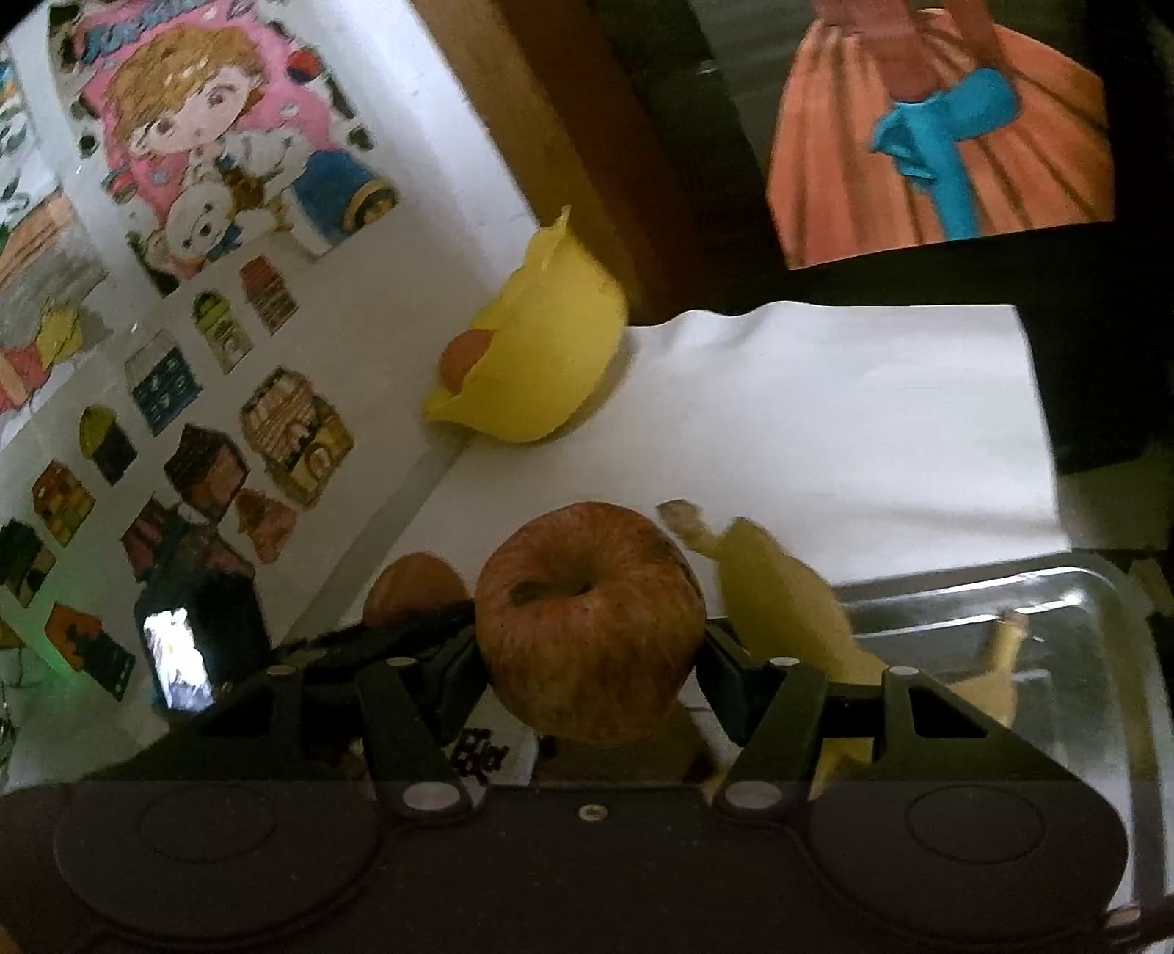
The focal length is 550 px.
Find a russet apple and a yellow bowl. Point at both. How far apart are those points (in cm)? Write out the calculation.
Russet apple: pixel (588, 601), depth ≈ 11.5 cm
Yellow bowl: pixel (556, 319), depth ≈ 37.2 cm
Gap across the image ≈ 15.3 cm
Depth gap = 37.2 − 11.5 = 25.7 cm
Distance = √(gap across the image² + depth gap²) = √(15.3² + 25.7²) = 29.9 cm
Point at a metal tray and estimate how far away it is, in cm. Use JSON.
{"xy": [919, 630], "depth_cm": 21.6}
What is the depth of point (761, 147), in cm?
57.2
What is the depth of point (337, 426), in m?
0.422
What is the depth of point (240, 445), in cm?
35.3
